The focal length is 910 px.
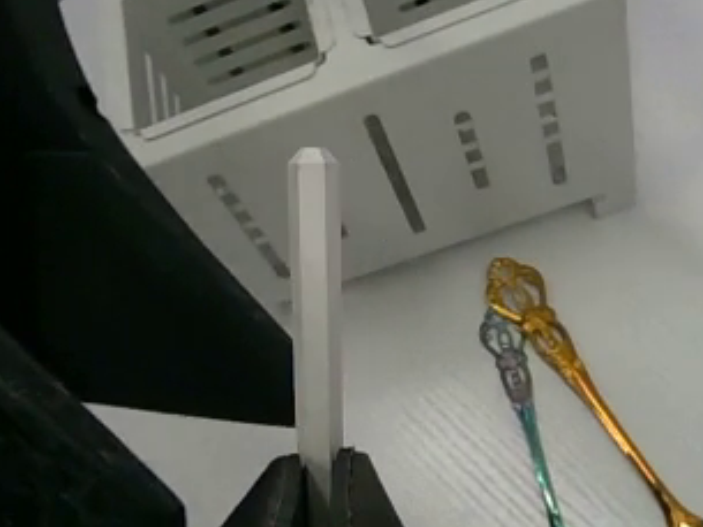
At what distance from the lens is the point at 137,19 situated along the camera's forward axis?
384mm

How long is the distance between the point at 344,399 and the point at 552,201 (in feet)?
0.41

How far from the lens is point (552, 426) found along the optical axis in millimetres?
368

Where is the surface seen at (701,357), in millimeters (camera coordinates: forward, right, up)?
(364, 141, -38)

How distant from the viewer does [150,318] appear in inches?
7.32

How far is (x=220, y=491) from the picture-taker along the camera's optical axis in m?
0.40

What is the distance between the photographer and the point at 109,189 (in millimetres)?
184

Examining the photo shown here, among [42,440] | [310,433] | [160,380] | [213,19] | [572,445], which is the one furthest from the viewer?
[213,19]

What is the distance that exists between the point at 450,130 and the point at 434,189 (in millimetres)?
33

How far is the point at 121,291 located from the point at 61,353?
20 mm

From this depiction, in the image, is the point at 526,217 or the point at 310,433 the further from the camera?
the point at 526,217

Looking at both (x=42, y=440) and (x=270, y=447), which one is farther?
(x=270, y=447)

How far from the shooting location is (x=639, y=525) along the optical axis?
33.8 centimetres

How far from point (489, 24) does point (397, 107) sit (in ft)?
0.14

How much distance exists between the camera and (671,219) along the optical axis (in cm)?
40.0

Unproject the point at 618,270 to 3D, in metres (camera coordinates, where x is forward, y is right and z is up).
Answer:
(0.395, 0.115, -0.003)

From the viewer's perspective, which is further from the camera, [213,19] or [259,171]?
[213,19]

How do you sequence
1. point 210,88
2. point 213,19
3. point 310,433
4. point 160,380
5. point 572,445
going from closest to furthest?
point 310,433, point 160,380, point 572,445, point 213,19, point 210,88

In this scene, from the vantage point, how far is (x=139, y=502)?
115mm

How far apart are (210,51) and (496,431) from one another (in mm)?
205

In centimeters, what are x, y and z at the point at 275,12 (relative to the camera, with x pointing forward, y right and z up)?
(39.9, -3.2, 10.6)

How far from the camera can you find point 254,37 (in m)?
0.41
